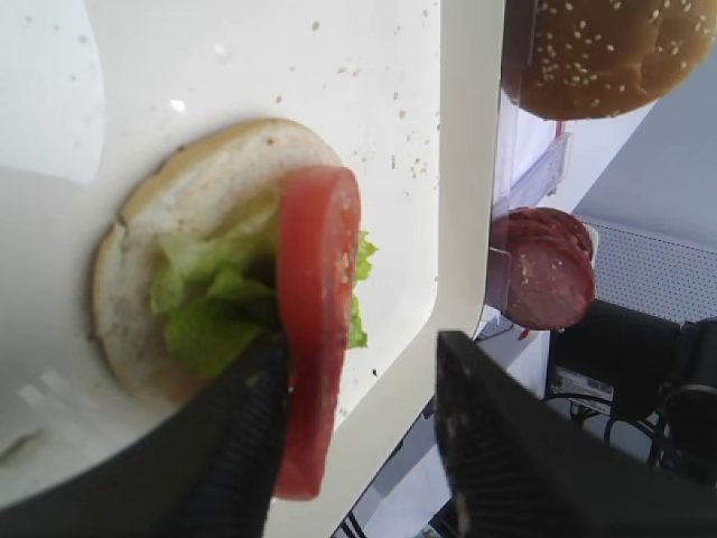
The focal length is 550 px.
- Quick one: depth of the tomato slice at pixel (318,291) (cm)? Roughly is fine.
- 11 centimetres, roughly.
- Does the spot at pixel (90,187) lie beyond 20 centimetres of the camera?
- no
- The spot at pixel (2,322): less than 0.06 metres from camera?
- no
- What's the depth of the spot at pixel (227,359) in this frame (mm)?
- Somewhere near 128 millimetres.
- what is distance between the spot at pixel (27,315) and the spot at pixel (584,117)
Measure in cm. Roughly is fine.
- About 23 centimetres apart.
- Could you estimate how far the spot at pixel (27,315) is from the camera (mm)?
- 117 millimetres from the camera.
